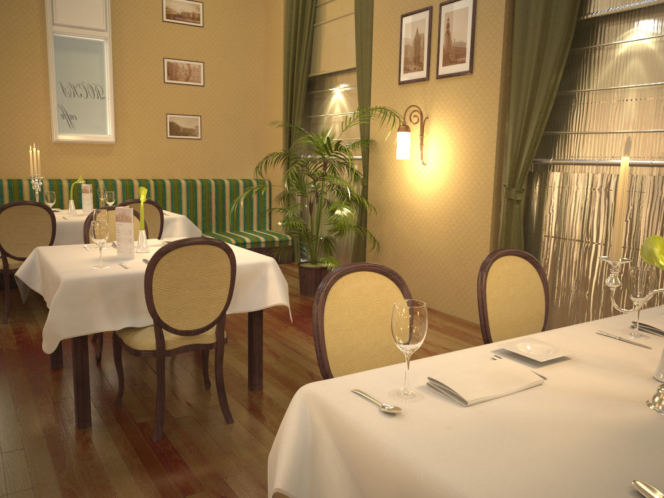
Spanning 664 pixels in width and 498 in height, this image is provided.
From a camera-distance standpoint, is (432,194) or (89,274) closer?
(89,274)

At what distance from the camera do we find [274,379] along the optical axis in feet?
11.3

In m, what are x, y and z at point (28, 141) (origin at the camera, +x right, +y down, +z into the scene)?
(-3.29, -1.17, 6.23)

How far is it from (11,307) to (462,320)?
3.84 metres

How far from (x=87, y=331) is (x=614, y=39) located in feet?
12.1

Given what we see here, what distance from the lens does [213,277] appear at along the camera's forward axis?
2.71 meters

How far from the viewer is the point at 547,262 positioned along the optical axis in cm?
433

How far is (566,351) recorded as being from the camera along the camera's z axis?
5.47 ft

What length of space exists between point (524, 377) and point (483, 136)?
11.1ft

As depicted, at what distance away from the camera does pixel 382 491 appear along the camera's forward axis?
1141 millimetres

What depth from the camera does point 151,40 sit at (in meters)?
6.77

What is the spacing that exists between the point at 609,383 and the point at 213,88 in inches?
260

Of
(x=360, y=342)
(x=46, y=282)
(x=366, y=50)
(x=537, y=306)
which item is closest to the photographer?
(x=360, y=342)

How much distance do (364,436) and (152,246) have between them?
8.69 feet

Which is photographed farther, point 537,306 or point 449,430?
point 537,306

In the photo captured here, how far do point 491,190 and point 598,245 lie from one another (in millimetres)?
904

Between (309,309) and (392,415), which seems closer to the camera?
(392,415)

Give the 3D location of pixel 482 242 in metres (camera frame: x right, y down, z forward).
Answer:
(1.21, -0.05, 4.63)

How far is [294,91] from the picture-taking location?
22.8 ft

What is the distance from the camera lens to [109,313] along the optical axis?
8.90ft

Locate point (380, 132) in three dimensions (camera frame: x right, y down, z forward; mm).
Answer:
(474, -1143, 5647)

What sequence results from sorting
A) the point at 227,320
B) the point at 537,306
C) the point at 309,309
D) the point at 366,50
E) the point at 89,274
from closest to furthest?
the point at 537,306 → the point at 89,274 → the point at 227,320 → the point at 309,309 → the point at 366,50

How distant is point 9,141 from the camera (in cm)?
613
